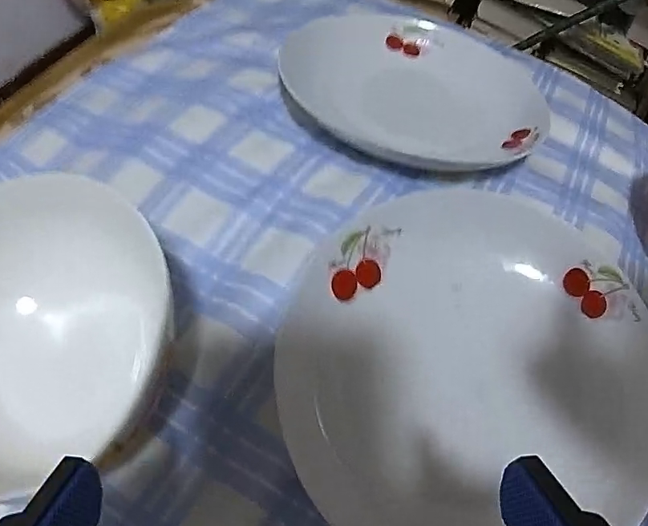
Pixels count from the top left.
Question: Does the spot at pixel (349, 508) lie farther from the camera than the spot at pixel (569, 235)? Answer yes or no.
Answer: no

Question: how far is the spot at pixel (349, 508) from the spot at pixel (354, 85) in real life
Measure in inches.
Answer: 11 in

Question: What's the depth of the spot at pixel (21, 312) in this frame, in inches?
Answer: 8 in

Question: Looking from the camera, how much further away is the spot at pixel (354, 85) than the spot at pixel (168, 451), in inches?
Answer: 6 in

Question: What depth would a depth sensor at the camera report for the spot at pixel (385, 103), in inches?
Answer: 13 in

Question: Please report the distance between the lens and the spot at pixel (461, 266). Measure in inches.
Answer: 10 in

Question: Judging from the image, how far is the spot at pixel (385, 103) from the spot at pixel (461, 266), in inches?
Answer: 6 in

